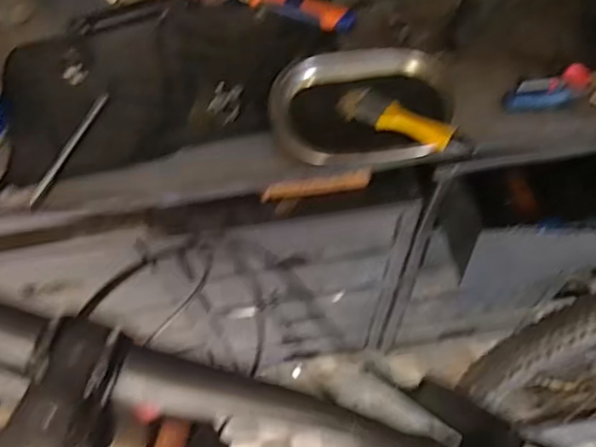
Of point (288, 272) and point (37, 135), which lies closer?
point (37, 135)

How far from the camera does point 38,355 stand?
33.9cm

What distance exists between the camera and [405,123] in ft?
2.257

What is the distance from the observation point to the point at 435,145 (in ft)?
2.226

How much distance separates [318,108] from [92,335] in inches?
18.67

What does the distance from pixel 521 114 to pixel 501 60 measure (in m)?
0.085

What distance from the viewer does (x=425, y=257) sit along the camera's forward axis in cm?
102.1

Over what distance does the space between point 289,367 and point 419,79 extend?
0.845m

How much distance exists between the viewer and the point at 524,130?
735 mm

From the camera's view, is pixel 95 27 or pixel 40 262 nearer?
pixel 95 27

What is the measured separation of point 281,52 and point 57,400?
55.2 centimetres

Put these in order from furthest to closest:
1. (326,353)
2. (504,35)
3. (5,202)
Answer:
(326,353)
(504,35)
(5,202)

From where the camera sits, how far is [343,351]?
1.381 m

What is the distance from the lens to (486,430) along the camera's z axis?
1.142 feet

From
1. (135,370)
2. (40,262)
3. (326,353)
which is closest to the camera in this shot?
(135,370)

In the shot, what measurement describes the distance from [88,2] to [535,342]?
81.3 centimetres

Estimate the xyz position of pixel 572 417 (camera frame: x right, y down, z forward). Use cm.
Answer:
(57.7, 40.8, 127.2)

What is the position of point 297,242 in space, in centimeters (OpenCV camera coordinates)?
(-0.1, 2.7, 85.6)

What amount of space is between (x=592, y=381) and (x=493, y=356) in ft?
1.556

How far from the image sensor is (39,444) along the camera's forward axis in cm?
32.0

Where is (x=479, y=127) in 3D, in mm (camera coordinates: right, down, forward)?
(226, -120, 743)

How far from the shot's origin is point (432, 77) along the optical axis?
0.717 metres
